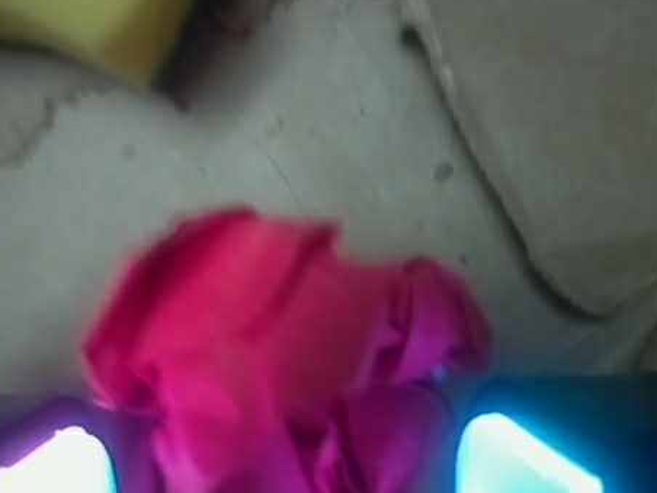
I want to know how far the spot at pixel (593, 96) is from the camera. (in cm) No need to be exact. I'd say 9 centimetres.
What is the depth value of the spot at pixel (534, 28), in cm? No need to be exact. It's roughly 9 centimetres from the lens.
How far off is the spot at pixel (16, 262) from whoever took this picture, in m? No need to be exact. 0.08 metres from the camera.
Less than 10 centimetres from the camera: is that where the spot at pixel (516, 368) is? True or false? True.
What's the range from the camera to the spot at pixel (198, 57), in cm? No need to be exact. It's 8 centimetres away.
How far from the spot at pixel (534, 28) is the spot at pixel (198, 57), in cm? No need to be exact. Around 6 centimetres, point to point.
